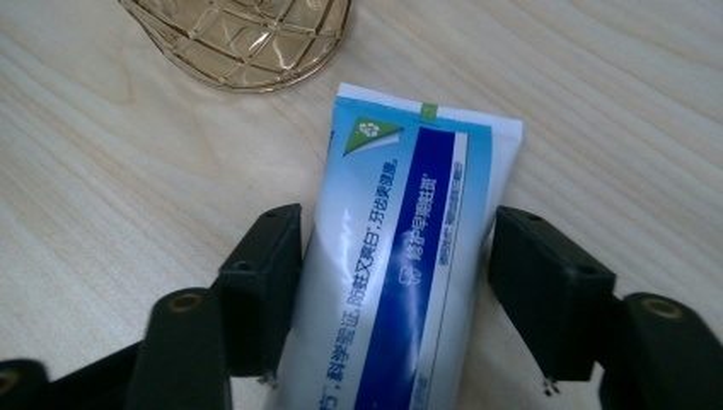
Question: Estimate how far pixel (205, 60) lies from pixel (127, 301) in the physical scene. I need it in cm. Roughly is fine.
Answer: 7 cm

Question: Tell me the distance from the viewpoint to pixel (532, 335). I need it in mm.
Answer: 75 mm

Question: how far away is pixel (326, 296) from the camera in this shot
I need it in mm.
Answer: 82 mm

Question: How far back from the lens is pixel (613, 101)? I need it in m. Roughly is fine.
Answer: 0.12 m

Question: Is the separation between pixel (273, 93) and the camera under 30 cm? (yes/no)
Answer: Yes

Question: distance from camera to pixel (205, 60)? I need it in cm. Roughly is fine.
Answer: 11 cm

